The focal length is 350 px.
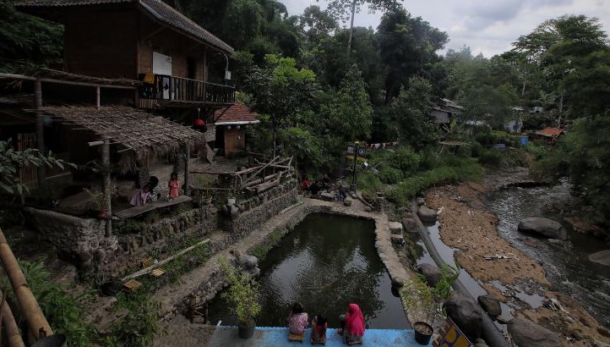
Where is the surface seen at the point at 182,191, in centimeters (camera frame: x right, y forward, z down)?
(-535, 1518, 79)

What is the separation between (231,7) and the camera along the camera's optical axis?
93.6 feet

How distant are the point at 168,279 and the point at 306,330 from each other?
4935mm

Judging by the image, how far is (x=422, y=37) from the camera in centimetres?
3944

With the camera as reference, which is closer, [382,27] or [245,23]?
[245,23]

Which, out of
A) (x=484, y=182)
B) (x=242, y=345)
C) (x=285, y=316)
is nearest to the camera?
(x=242, y=345)

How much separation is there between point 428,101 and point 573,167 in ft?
42.1

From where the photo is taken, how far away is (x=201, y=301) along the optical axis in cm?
1162

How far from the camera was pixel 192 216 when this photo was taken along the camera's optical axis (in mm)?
13341

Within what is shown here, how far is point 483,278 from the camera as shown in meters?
16.3

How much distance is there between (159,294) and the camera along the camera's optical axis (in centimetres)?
1074

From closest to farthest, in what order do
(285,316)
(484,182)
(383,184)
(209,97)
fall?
(285,316) → (209,97) → (383,184) → (484,182)

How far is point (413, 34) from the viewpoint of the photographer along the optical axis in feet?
126

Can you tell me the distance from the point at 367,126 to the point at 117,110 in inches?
845

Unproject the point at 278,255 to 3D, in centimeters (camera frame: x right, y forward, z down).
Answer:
(-122, 1600, 373)

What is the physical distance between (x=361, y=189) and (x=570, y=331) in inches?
571

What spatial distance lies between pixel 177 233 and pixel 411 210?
54.5 ft

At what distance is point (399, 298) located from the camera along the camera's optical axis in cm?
1333

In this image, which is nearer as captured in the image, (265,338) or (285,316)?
(265,338)

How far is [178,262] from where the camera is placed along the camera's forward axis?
1198cm

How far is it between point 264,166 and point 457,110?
128 feet

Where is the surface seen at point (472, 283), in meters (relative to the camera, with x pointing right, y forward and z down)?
(7.67, 16.08, 5.01)

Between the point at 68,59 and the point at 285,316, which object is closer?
the point at 285,316
